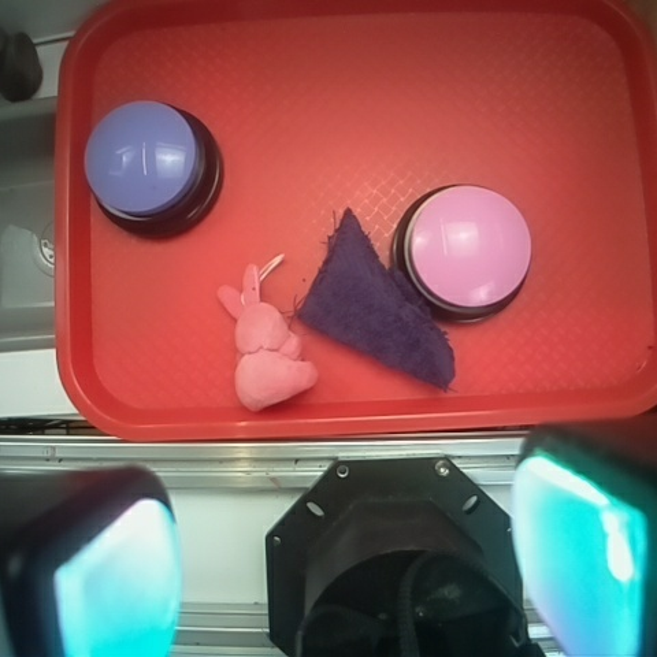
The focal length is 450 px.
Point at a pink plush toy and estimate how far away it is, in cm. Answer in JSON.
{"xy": [264, 349], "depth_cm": 27.3}
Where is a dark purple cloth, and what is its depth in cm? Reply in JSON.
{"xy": [368, 304], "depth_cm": 27.9}
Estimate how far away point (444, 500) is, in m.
0.266
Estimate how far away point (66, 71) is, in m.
0.297
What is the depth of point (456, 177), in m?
0.306
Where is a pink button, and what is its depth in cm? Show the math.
Position in the image: (466, 251)
Edge pixels: (412, 213), (521, 285)
Size in pixels = √((521 - 412)² + (285 - 213)²) = 131 px
True size ≈ 7.8 cm
Depth = focal length · true size / size in pixels = 450 · 7.8 / 131 = 26.8 cm
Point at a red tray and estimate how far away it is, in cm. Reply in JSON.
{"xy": [346, 55], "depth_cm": 31.1}
